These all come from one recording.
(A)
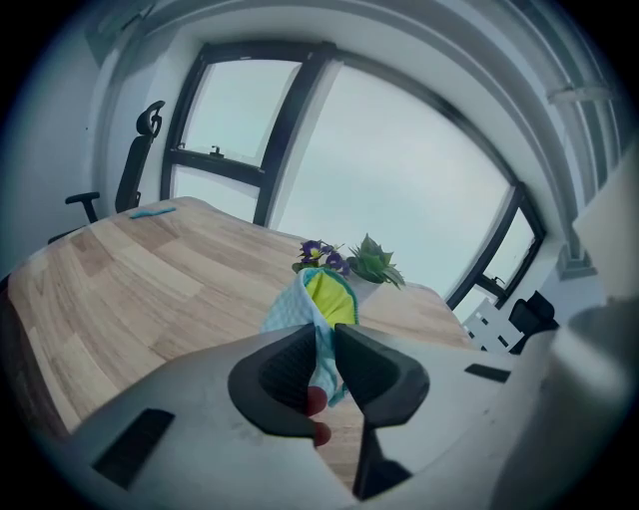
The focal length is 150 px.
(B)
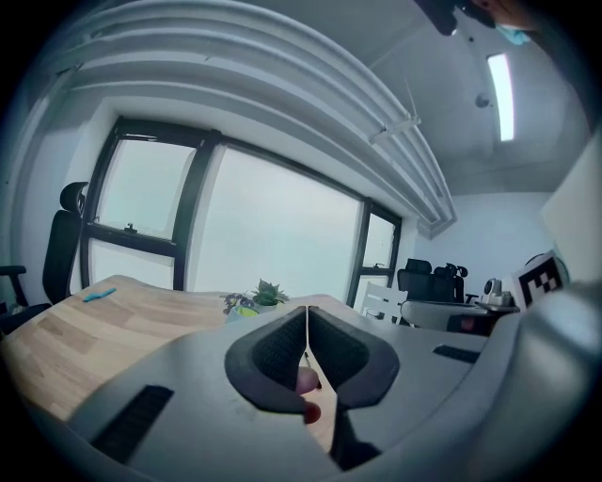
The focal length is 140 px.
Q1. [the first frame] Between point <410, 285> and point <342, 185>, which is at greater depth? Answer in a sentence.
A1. Given point <410, 285> and point <342, 185>, the farther one from the lens is point <342, 185>.

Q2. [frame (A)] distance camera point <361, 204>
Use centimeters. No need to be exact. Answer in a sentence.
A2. Along the camera's viewing axis, point <361, 204> is 88 cm out.

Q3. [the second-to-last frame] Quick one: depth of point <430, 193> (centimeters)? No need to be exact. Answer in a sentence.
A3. From the lens, point <430, 193> is about 81 cm away.

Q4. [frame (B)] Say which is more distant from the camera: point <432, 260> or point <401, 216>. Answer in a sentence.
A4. Of point <432, 260> and point <401, 216>, the more remote from the camera is point <432, 260>.

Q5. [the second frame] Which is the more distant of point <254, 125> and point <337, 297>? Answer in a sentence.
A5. Checking point <254, 125> against point <337, 297>, the farther from the camera turns out to be point <337, 297>.

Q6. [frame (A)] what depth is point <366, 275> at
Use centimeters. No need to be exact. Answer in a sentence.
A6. Point <366, 275> sits 31 cm from the camera.

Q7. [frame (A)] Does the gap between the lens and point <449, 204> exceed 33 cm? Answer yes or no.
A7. Yes.

